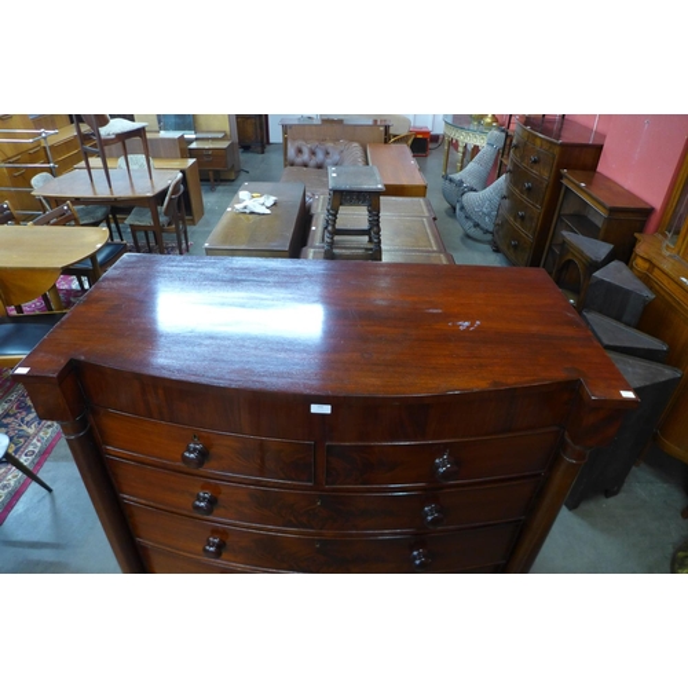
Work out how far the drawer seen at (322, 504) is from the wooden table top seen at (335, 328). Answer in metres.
~0.426 metres
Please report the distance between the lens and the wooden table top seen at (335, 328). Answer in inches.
Depth: 54.0 inches.
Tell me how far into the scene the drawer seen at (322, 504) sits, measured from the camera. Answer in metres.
Depth: 1.426 metres.
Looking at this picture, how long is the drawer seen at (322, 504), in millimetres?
That's around 991 millimetres.
